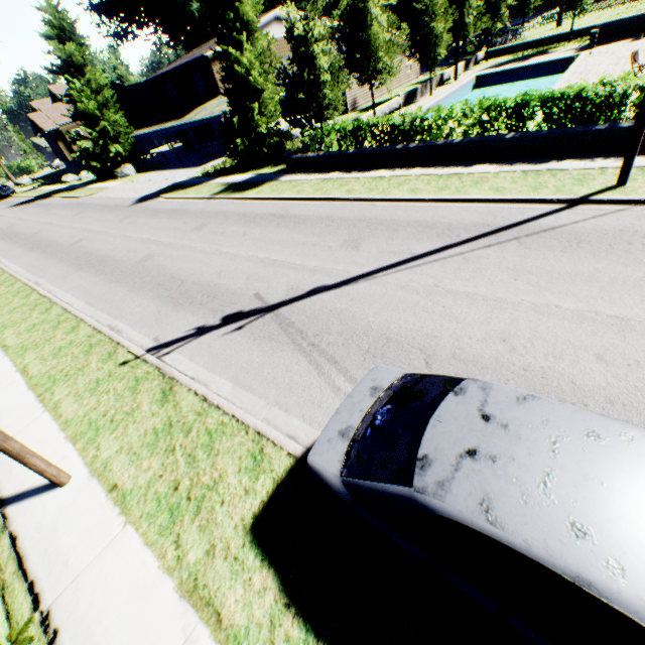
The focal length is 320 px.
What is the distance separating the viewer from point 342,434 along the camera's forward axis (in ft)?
11.3

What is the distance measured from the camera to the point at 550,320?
5.50 metres

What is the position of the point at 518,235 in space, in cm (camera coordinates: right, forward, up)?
(470, 773, 209)

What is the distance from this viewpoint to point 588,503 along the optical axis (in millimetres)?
2127

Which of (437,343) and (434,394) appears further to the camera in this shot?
(437,343)

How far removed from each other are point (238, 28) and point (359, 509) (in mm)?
23211

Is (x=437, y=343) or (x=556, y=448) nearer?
(x=556, y=448)

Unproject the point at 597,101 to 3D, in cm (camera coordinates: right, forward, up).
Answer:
(879, 1032, 708)

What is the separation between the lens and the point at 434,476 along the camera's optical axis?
2.52m

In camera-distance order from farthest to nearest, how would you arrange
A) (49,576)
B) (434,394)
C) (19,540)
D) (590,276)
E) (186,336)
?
(186,336) > (590,276) > (19,540) > (49,576) > (434,394)

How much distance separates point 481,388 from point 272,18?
42742mm

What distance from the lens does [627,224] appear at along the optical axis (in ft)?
23.1

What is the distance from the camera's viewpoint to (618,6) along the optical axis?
4572 centimetres

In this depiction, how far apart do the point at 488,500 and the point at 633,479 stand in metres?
0.96

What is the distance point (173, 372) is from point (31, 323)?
7.36 m

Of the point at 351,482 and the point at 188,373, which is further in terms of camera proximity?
the point at 188,373

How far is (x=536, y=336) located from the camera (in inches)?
210

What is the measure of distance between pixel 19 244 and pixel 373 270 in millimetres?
24339

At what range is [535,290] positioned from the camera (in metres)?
6.14

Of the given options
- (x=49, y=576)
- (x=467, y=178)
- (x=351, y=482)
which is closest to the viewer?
(x=351, y=482)

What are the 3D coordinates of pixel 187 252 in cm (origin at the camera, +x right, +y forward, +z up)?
(-508, 1218, 265)

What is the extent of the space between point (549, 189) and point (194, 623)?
456 inches

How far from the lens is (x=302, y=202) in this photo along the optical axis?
1351 centimetres
